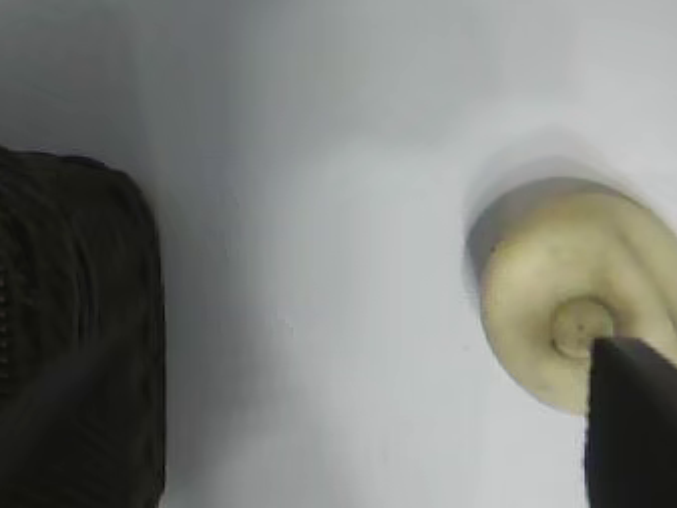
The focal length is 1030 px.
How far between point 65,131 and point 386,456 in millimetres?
145

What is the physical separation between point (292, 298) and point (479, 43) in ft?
0.32

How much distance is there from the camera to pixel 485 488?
1.066 ft

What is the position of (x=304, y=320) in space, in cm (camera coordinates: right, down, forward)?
(-1.1, 2.1, 32.5)

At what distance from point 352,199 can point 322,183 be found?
10mm

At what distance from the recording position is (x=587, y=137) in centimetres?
29.0

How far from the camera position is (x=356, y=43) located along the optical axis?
296 mm

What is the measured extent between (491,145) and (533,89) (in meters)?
0.02

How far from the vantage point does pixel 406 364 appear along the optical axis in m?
0.32

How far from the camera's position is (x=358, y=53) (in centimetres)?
29.7

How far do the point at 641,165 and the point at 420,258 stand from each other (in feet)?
0.23

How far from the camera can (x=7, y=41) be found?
0.32 meters

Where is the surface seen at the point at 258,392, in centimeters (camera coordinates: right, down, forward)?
(-2.6, 4.4, 33.8)

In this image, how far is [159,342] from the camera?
0.33 metres

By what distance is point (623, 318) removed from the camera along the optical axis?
27.3 centimetres

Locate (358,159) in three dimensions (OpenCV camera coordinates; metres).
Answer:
(0.006, -0.028, 0.305)

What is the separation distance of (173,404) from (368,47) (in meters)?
0.14

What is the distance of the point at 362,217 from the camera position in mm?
310
